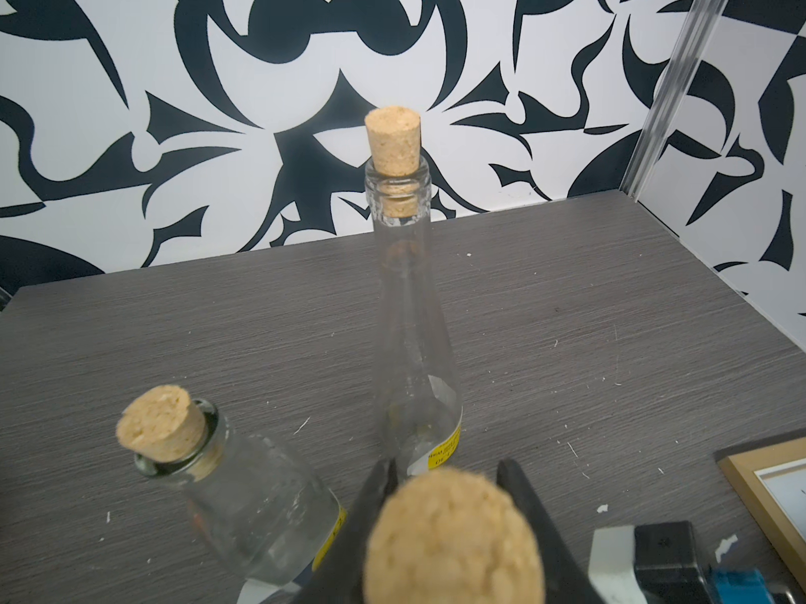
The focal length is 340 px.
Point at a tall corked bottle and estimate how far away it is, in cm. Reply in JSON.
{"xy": [396, 204], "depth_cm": 14.6}
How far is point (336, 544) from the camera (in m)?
0.066
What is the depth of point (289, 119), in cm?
50.7
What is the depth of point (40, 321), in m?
0.488
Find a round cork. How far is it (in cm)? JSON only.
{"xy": [453, 548], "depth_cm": 6.0}
